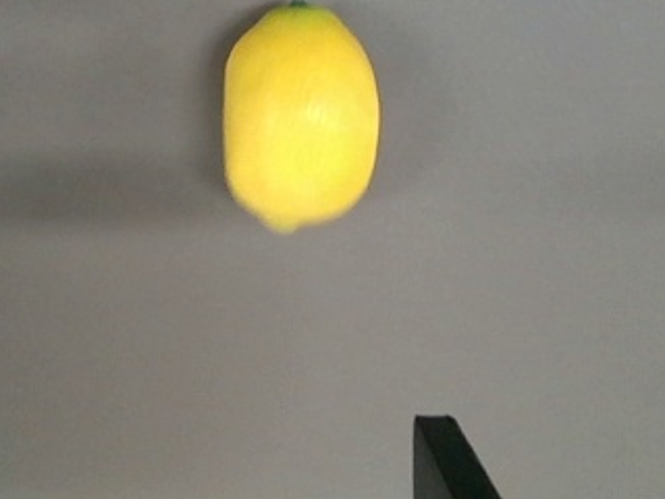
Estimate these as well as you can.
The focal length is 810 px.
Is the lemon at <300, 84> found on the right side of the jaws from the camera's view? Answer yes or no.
Yes.
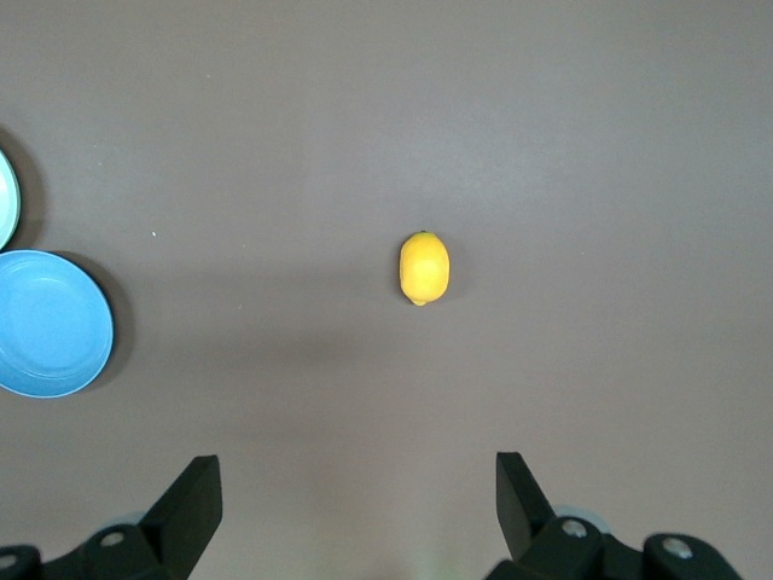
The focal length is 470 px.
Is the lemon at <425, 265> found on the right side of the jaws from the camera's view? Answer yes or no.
Yes.
